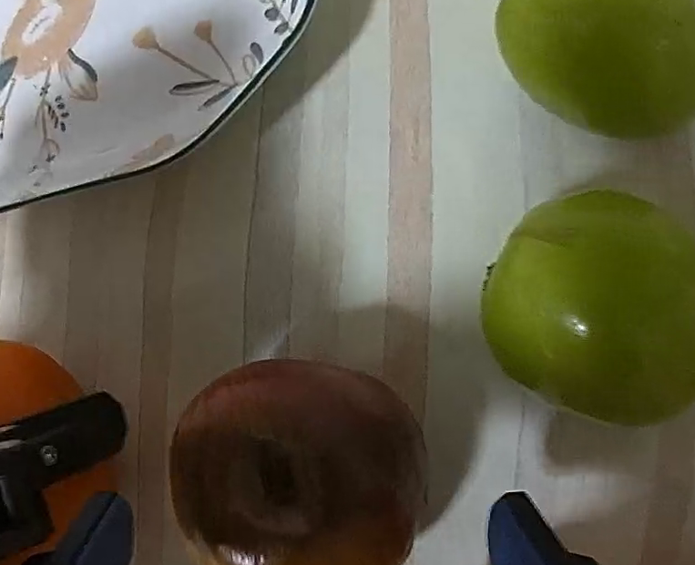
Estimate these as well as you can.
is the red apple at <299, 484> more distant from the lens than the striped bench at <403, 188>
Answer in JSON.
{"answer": false}
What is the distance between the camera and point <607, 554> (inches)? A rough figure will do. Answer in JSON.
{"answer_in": 5}
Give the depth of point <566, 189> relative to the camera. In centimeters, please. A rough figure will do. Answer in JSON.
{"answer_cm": 15}
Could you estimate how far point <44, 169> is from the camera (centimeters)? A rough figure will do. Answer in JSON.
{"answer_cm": 19}
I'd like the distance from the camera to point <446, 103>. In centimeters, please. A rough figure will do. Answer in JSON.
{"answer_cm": 16}
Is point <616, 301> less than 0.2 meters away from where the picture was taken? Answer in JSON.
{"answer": true}
